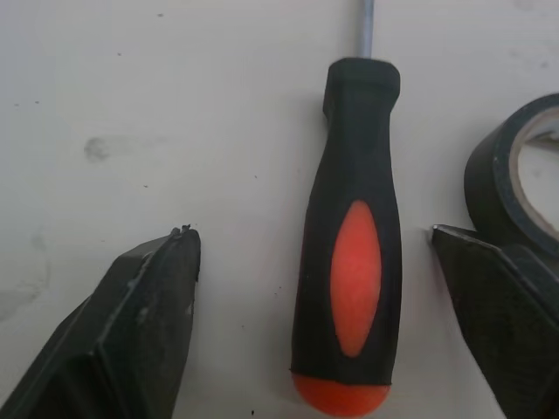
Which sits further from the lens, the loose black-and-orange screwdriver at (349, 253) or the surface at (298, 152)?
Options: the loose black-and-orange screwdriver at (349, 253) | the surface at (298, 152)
the surface at (298, 152)
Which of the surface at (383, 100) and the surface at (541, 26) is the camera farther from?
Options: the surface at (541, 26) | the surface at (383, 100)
the surface at (541, 26)
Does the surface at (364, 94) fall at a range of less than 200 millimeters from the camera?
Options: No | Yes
Yes
